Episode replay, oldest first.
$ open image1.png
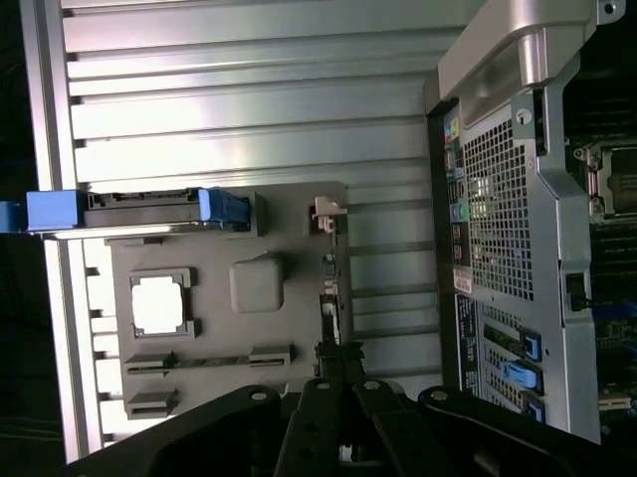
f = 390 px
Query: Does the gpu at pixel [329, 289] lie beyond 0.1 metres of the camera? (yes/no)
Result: yes
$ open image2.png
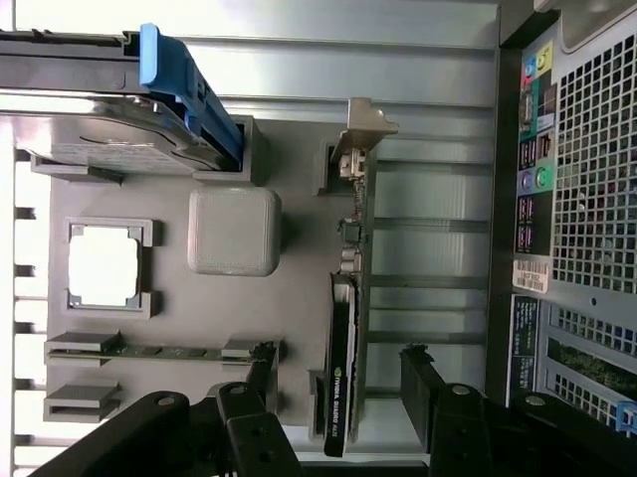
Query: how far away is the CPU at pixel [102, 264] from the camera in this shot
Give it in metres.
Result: 0.247
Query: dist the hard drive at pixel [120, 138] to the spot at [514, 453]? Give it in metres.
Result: 0.164
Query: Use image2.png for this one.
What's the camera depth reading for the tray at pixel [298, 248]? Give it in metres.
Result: 0.266
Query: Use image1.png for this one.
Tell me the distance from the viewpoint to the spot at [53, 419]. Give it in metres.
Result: 1.227
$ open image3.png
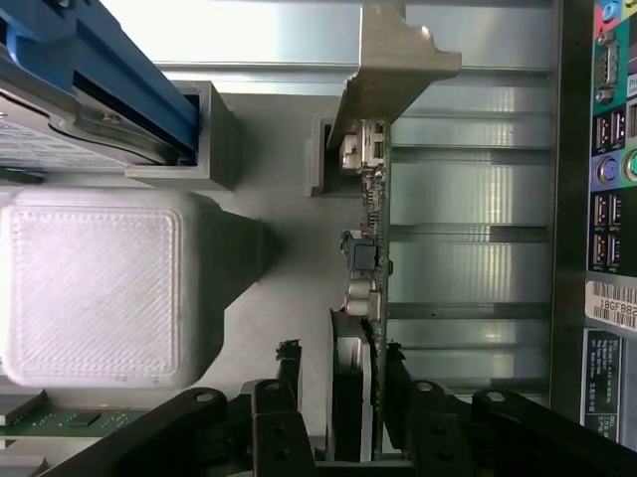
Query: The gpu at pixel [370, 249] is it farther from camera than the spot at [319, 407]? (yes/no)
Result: no
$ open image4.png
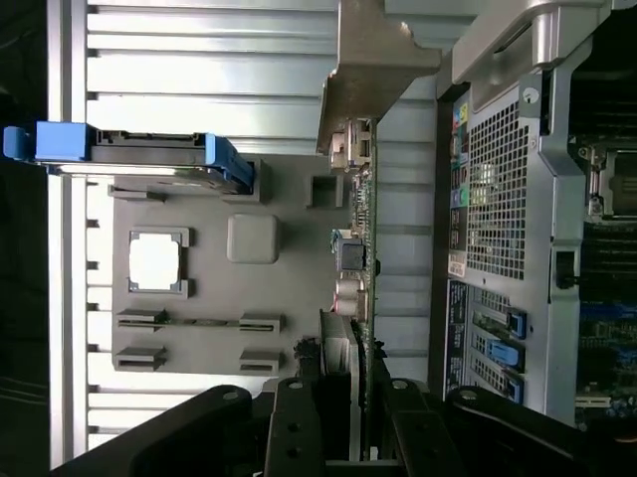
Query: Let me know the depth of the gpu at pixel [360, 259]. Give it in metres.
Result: 0.137
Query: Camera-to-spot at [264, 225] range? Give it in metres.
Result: 0.225
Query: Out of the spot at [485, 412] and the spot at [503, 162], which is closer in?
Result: spot at [485, 412]
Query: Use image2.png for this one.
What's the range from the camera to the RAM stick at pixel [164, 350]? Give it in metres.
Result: 0.255
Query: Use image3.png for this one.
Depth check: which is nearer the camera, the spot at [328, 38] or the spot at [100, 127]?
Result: spot at [100, 127]
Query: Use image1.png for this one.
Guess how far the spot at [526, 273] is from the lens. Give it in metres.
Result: 0.233
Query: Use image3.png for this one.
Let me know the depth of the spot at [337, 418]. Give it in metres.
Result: 0.119
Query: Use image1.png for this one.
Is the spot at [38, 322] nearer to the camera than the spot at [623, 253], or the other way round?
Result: spot at [623, 253]
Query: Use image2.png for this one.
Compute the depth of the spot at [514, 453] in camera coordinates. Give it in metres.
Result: 0.088
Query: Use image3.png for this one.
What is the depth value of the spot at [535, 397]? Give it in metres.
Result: 0.198
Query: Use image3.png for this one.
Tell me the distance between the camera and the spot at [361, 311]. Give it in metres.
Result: 0.127
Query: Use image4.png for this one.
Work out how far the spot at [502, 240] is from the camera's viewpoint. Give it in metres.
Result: 0.259
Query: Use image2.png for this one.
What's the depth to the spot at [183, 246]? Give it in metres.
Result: 0.263
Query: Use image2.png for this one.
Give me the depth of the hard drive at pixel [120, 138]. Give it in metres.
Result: 0.152
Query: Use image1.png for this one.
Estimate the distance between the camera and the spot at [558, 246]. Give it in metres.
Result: 0.200
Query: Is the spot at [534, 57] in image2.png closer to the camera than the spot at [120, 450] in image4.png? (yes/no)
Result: no
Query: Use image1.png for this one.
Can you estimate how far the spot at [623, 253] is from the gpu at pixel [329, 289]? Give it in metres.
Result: 0.275
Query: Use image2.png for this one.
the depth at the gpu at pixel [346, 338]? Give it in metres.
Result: 0.191
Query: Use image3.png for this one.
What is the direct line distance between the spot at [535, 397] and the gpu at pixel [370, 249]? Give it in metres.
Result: 0.144
